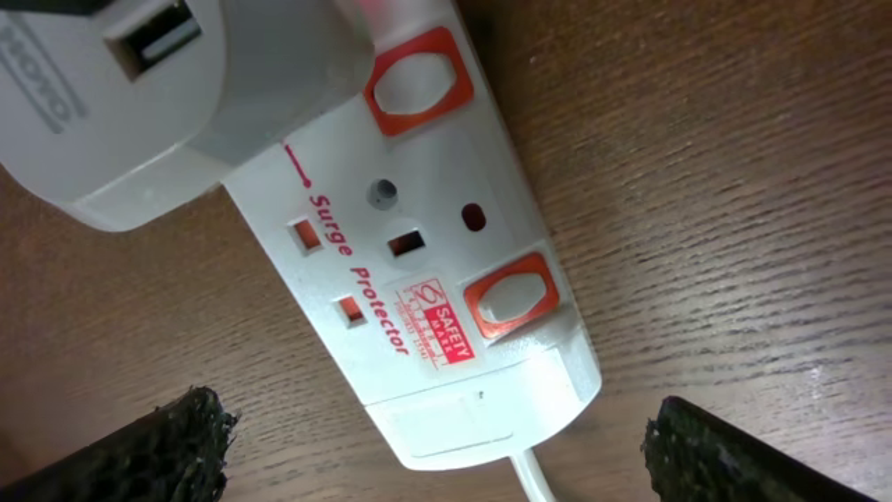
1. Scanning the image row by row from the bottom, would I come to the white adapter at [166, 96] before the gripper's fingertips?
no
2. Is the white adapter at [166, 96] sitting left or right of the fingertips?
left
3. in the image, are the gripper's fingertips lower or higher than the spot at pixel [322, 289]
lower
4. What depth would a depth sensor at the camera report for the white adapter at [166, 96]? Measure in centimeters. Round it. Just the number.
6
